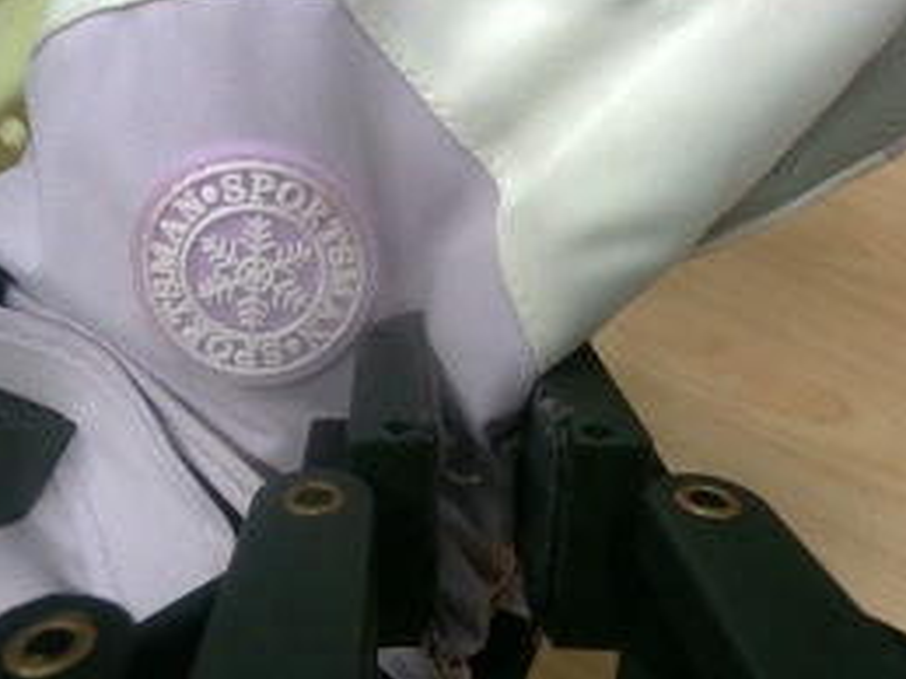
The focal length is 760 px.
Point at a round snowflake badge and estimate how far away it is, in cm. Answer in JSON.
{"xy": [253, 271], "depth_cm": 8.6}
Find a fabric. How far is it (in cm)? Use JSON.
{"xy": [473, 453], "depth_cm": 9.3}
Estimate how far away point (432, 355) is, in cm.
9.0
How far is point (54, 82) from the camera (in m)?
0.085
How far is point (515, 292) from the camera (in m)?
0.088
